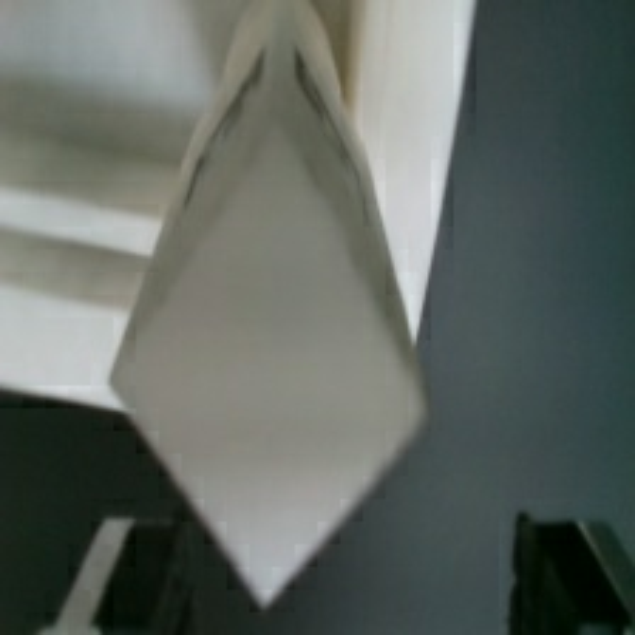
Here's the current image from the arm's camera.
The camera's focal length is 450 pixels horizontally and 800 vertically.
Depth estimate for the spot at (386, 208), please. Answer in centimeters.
around 12.2 cm

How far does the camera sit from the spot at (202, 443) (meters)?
around 0.061 m

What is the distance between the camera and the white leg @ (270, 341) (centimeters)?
around 5.7 cm

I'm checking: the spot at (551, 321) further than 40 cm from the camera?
nope

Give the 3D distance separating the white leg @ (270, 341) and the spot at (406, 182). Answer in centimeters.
around 7.3 cm

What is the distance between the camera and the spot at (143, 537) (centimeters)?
around 7.6 cm

